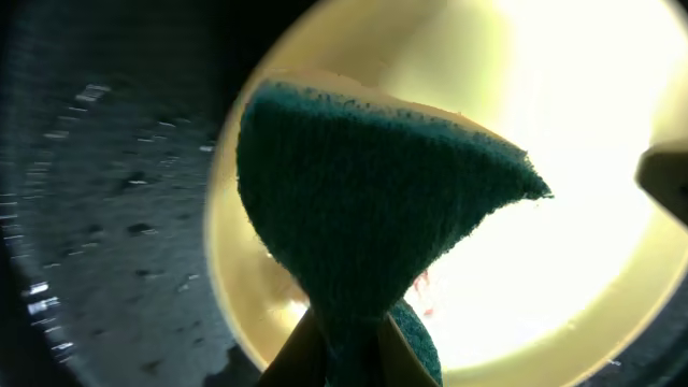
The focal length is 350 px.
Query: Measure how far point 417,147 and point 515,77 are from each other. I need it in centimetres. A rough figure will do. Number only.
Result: 8
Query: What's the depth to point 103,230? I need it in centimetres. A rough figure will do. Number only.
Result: 12
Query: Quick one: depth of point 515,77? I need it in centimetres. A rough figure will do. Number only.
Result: 13
